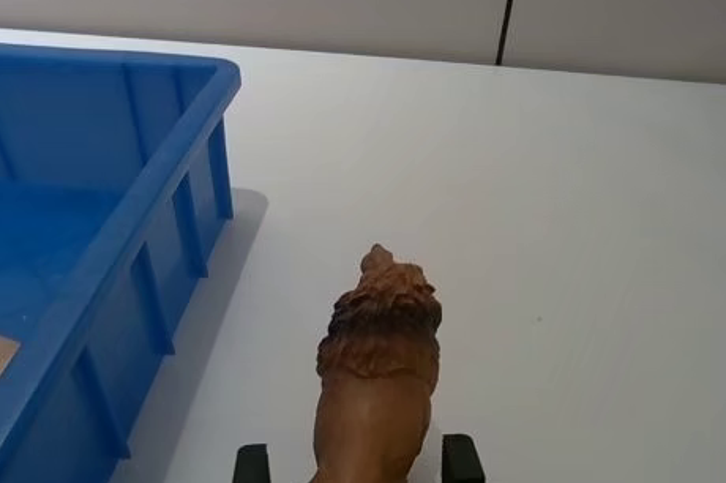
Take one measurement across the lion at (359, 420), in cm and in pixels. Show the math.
Physical size ≈ 2.9 cm
Opposite edges: (316, 413), (427, 432)
Size in pixels = √((427 - 316)² + (432 - 413)²) = 113 px
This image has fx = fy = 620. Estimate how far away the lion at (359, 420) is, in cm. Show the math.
Distance = focal length × physical size / size in pixels = 620 × 2.9 / 113 = 15.9 cm
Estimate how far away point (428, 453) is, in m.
0.209
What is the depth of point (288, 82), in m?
0.433
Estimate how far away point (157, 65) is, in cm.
27.1
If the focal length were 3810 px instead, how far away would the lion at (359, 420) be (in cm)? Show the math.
Distance = focal length × physical size / size in pixels = 3810 × 2.9 / 113 = 97.8 cm
